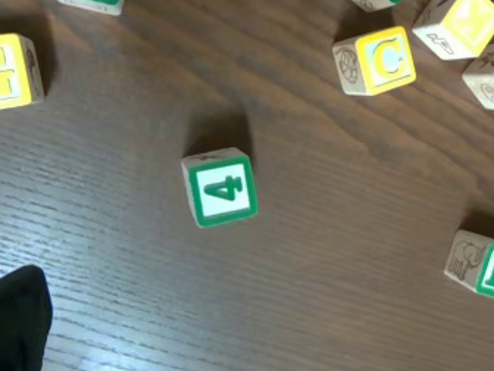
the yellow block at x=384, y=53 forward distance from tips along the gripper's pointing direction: 0.17 meters
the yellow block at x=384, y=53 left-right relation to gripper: right
